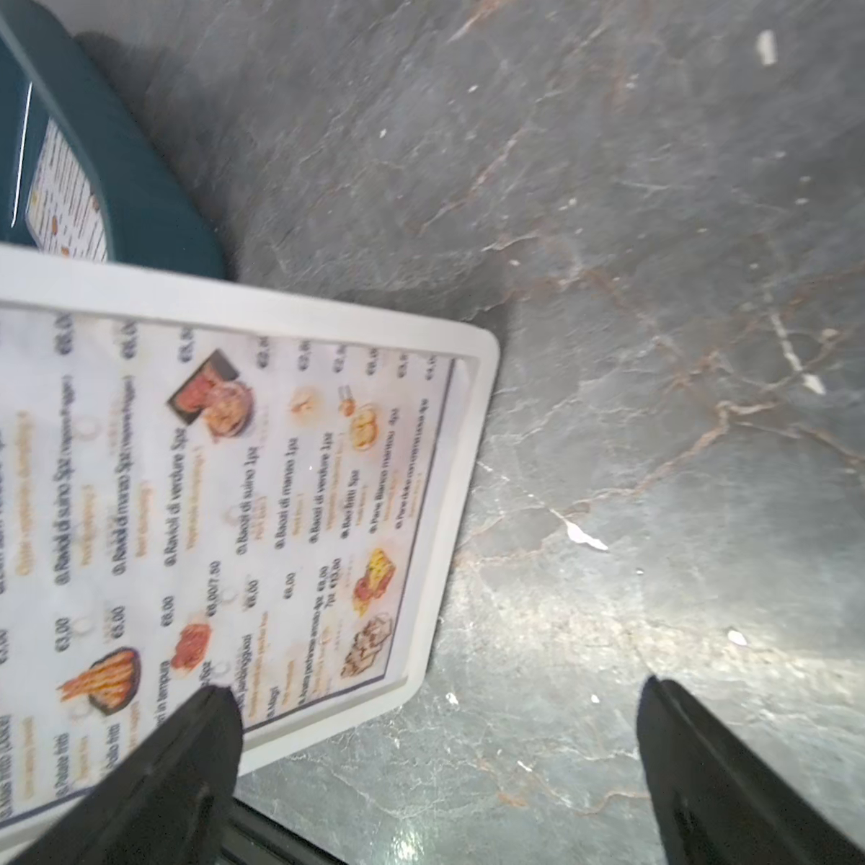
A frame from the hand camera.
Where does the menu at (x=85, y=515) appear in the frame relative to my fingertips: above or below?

Above.

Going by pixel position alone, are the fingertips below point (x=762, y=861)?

No.

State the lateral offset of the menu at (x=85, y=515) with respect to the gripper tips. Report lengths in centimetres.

left by 9.0

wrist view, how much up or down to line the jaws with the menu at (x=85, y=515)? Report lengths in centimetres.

up by 1.5

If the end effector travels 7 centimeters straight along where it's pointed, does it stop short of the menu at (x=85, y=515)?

No.

